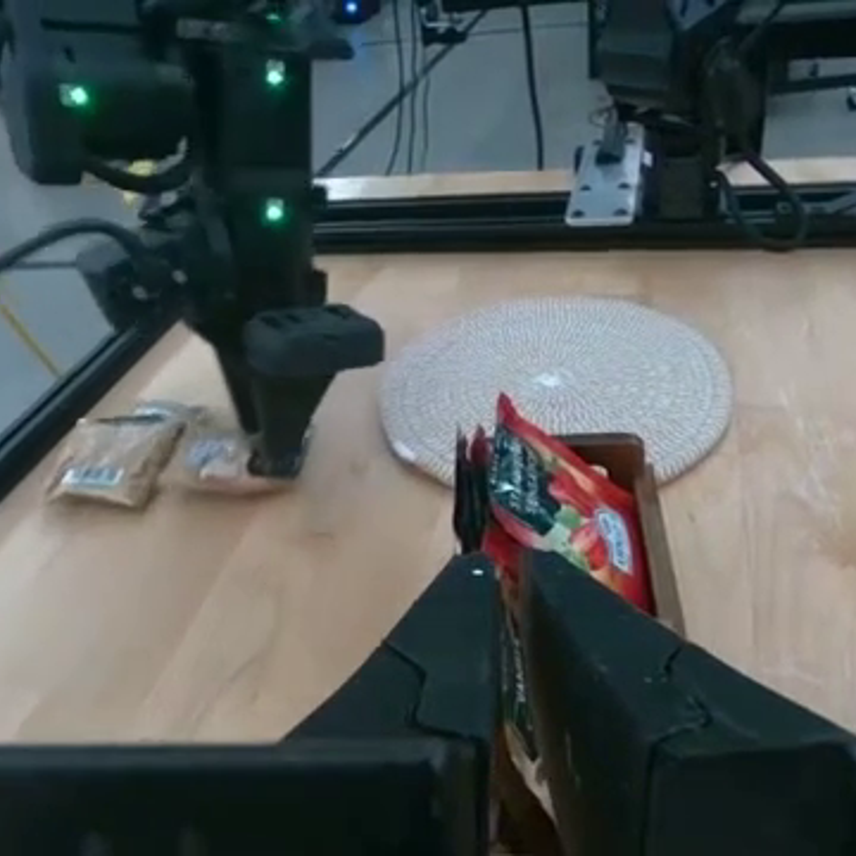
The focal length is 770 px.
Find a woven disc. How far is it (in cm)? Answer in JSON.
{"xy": [600, 364], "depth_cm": 44.9}
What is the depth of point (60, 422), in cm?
48.2
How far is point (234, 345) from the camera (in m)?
0.367
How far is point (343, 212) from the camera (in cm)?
67.3
